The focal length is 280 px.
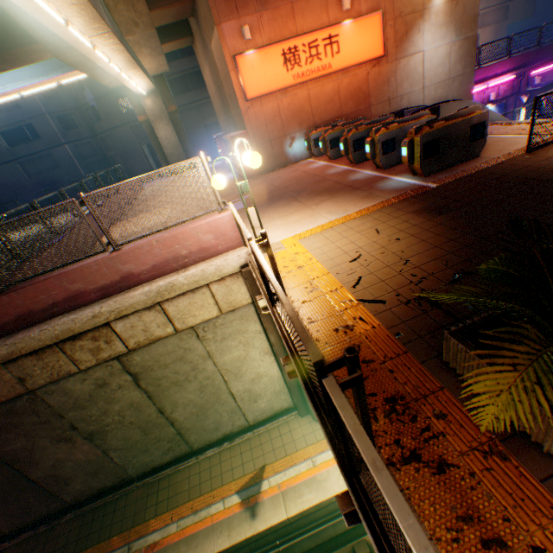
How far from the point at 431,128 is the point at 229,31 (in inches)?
368

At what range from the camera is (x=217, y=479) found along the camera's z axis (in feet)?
27.6

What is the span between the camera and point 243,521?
7375 millimetres

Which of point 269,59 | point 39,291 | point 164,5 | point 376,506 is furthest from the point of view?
point 164,5

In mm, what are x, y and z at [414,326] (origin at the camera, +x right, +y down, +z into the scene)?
(1633, 589, 3275)

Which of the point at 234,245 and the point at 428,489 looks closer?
the point at 428,489

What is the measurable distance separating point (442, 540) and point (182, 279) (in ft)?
18.6

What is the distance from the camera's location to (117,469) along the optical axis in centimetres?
858

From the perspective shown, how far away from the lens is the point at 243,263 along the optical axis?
21.0 feet

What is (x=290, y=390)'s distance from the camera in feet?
28.2

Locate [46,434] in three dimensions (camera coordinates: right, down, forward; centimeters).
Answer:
(-607, 416, 729)

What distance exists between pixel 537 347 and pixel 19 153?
42961 millimetres

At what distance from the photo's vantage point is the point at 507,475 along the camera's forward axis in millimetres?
1942

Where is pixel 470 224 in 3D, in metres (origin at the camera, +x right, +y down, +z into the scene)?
(3.35, -0.90, 4.77)

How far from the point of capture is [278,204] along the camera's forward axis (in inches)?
348

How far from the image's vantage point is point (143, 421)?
7973mm

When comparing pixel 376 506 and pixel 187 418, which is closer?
pixel 376 506

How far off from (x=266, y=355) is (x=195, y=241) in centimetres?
394

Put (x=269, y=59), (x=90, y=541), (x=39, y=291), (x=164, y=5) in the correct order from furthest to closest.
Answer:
(x=164, y=5) > (x=269, y=59) > (x=90, y=541) > (x=39, y=291)

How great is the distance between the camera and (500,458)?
2.03 meters

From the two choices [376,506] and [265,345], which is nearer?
[376,506]

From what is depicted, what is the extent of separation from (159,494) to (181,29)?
78.4 ft

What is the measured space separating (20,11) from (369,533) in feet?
52.1
